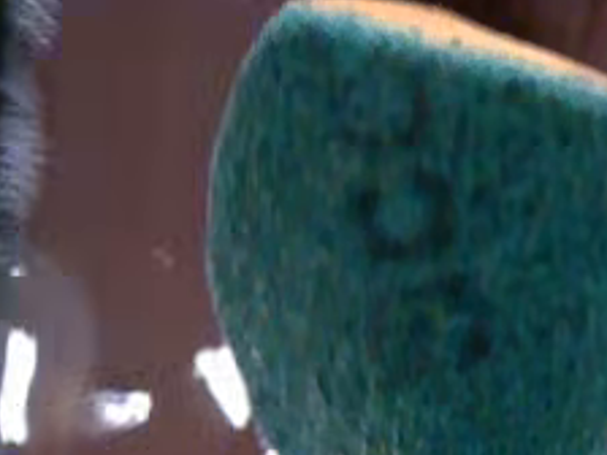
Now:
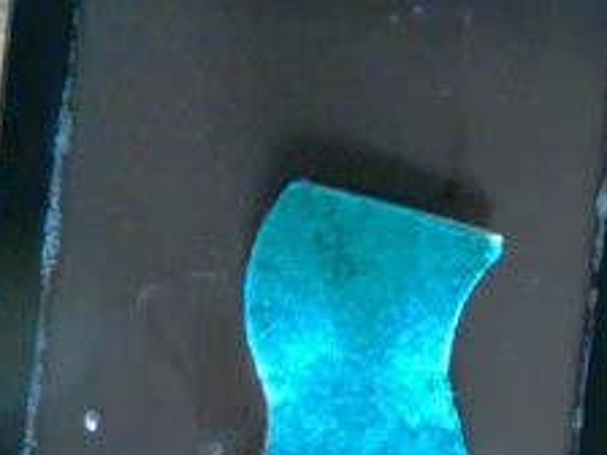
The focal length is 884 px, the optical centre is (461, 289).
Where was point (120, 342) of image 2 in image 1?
[122, 325]
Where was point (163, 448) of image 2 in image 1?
out of view
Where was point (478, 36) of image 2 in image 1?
out of view
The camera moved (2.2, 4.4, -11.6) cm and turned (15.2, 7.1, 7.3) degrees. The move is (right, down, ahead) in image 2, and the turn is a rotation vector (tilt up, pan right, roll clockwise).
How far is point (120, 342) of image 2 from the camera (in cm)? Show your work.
Same point in image 1: (122, 325)
Lens distortion: small
Corrected for the turn = (122, 325) rotated by (-15.2, -7.1, -7.3) degrees = (-10, 634)
Shift in y = 634 − 342 = 292 px
Pixels from centre = 634 − 289 = 345 px
Depth = (focal length × move down − pixels from centre × move ahead) ÷ shift = (884 × 4.4 − 345 × (-11.6)) ÷ 292 = (3889.6 − (-4002)) ÷ 292 = 7891.6 ÷ 292 = 27.0 cm
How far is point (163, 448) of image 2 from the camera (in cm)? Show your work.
Same point in image 1: out of view, so can't triangulate
Estimated depth ≈ 27.4 cm
